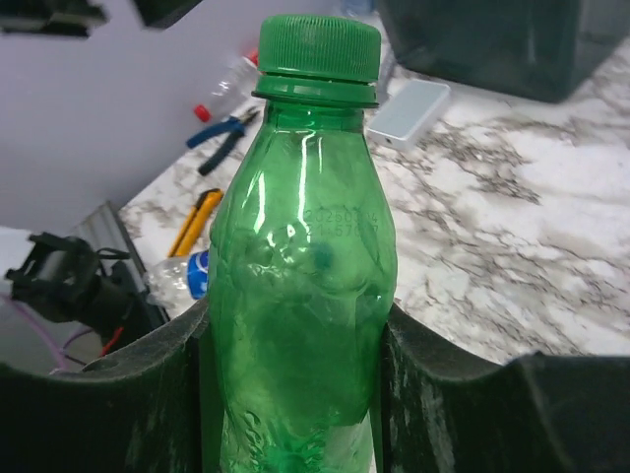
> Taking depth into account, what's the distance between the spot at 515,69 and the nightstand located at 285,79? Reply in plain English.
I don't see a nightstand.
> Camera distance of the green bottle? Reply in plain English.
The camera sees the green bottle at a depth of 9.3 centimeters.
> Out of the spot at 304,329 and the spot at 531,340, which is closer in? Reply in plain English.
Of the two, the spot at 304,329 and the spot at 531,340, the one nearest the camera is the spot at 304,329.
